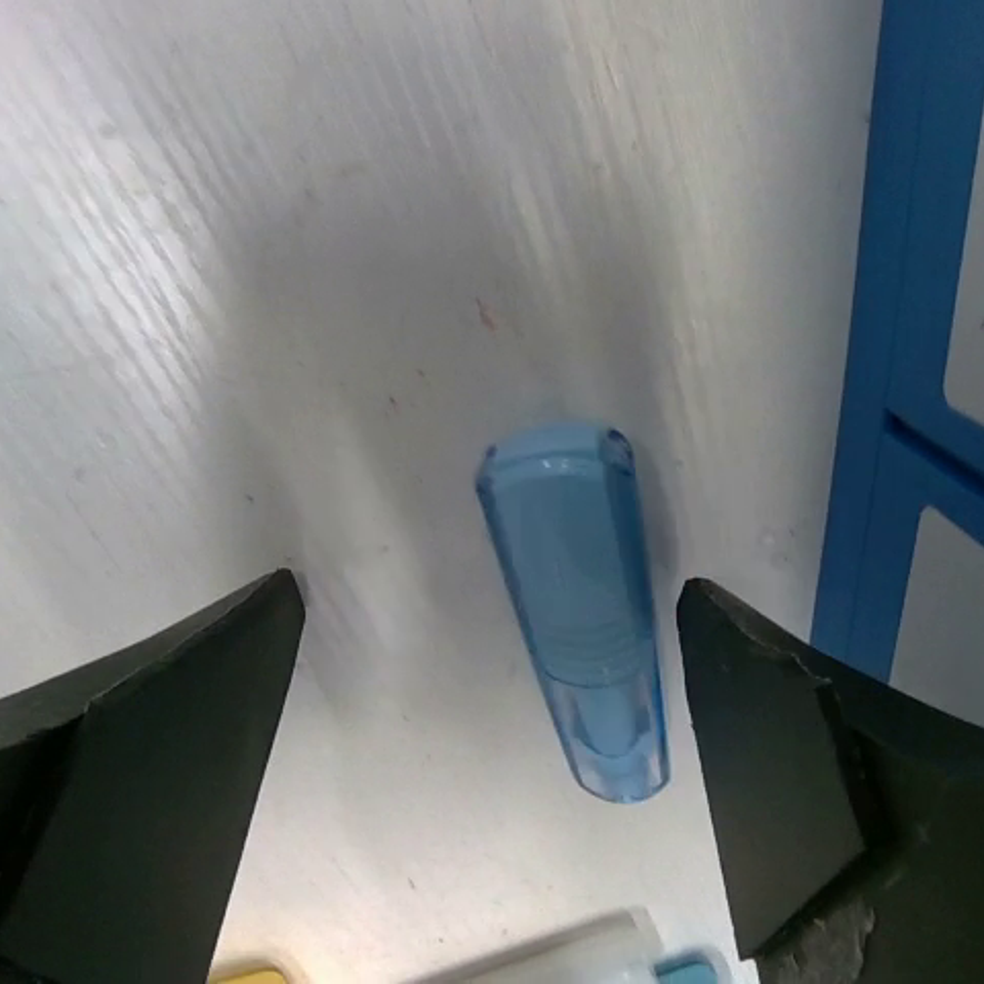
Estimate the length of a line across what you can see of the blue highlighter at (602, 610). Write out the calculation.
Actual size ≈ 2.4 cm
Edges: (521, 627), (650, 601)
Size in pixels = √((650 − 521)² + (627 − 601)²) = 132 px
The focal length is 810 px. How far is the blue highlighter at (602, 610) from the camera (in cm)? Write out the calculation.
Distance from the camera = focal length × actual size / size in pixels = 810 × 2.4 / 132 = 14.7 cm
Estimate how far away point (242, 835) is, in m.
0.12
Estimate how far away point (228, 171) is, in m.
0.12
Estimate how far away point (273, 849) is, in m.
0.18
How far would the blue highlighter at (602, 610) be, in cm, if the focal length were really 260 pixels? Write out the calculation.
Distance from the camera = focal length × actual size / size in pixels = 260 × 2.4 / 132 = 4.7 cm
